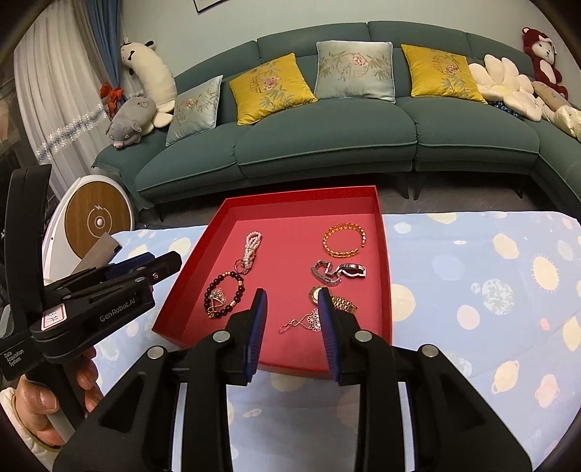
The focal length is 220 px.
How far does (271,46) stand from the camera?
40.01 inches

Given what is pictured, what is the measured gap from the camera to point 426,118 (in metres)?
0.631

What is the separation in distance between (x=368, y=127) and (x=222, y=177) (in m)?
0.617

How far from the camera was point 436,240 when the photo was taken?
9.85 inches

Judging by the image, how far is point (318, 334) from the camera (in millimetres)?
211

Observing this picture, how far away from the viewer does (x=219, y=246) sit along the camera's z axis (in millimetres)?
336

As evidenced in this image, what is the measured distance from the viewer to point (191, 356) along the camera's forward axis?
66 millimetres

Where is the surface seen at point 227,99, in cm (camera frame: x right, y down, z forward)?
(-37.8, -81.7, 112.9)

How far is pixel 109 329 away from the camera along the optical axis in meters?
0.081

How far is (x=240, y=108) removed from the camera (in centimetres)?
103.4

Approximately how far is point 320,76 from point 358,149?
0.585 metres

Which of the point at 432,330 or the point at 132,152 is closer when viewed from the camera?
the point at 432,330

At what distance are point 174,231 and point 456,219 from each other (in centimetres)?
51.5

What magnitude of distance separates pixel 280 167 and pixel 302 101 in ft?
1.447

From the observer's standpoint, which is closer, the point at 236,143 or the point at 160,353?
the point at 160,353

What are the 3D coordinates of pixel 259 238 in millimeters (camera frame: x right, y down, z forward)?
(-46, 4, 330)

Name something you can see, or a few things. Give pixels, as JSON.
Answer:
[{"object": "gold wristwatch", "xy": [345, 304]}]

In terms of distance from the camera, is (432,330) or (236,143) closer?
(432,330)
